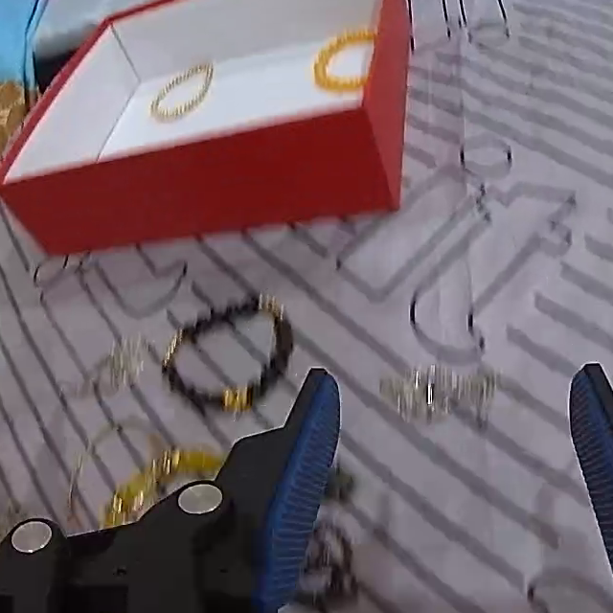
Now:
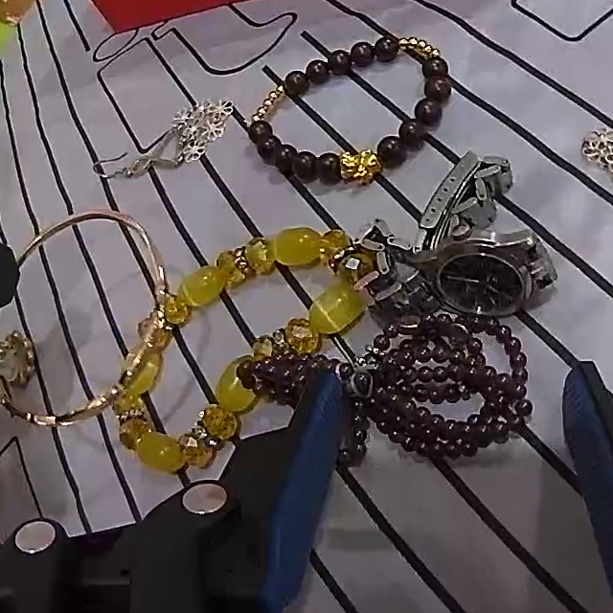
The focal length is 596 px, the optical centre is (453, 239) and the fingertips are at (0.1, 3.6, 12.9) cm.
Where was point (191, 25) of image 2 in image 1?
[108, 262]
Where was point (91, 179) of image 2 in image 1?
[51, 395]
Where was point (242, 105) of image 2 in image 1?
[155, 344]
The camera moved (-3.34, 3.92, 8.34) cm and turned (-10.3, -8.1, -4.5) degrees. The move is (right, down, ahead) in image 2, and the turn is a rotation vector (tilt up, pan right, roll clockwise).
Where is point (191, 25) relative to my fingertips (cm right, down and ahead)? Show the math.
Same point in image 1: (108, 262)
Lens distortion: too large to triangulate
Depth ~ 22.9 cm
Right of the camera ~ -11.4 cm
Down from the camera ~ -9.3 cm
From the fingertips = (right, down, depth) - fingertips = (-11.4, -9.3, 22.9) - (0.1, 3.6, 12.9) = (-11.5, -12.9, 10.0) cm
Between the fingers? no
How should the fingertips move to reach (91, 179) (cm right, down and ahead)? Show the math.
Same point in image 1: (51, 395)
Lens distortion: too large to triangulate
Depth ~ 19.7 cm
Right of the camera ~ -13.9 cm
Down from the camera ~ -2.3 cm
From the fingertips = (right, down, depth) - fingertips = (-13.9, -2.3, 19.7) - (0.1, 3.6, 12.9) = (-14.0, -5.9, 6.8) cm
Between the fingers? no
